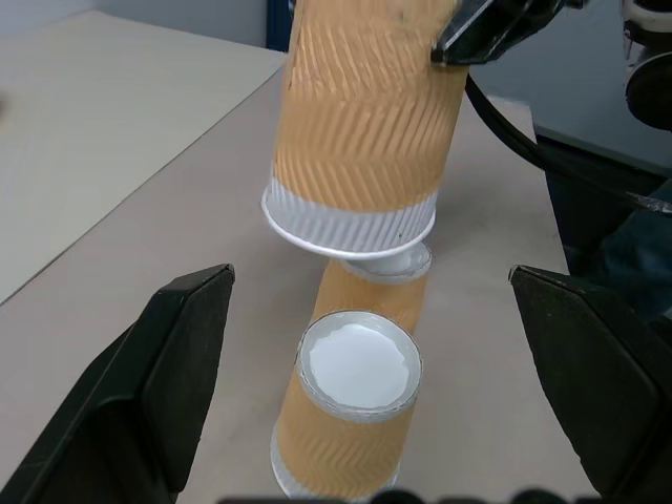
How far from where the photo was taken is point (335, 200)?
0.459ft

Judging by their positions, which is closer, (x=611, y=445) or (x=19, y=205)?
(x=611, y=445)

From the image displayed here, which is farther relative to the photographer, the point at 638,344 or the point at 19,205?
the point at 19,205

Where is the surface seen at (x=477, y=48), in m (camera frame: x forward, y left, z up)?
(0.118, -0.040, 0.058)

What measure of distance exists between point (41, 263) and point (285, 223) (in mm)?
241

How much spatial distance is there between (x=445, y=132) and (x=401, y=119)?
2.3 cm

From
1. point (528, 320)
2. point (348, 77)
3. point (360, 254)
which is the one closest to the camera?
point (528, 320)

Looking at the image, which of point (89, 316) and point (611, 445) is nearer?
point (611, 445)

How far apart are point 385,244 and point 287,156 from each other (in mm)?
46

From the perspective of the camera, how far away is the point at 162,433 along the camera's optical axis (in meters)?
0.063

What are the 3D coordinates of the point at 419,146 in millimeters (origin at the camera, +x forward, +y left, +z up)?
(136, -27, 34)

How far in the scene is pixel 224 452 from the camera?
0.209 metres

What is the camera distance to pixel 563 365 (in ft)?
0.264

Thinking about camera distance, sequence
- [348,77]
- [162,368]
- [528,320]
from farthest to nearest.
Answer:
[348,77], [528,320], [162,368]

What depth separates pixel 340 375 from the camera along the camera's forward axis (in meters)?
0.161

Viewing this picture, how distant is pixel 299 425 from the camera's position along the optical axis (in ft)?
0.566

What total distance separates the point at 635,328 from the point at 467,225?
12.98 inches

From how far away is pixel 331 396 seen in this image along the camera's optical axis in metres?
0.155

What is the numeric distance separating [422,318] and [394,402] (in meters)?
0.143

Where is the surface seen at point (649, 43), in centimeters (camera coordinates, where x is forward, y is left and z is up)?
(26.3, -20.0, 13.2)

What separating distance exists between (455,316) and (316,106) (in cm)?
21.0

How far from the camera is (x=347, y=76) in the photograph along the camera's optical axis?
12.1 centimetres

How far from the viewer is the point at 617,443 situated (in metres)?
0.065
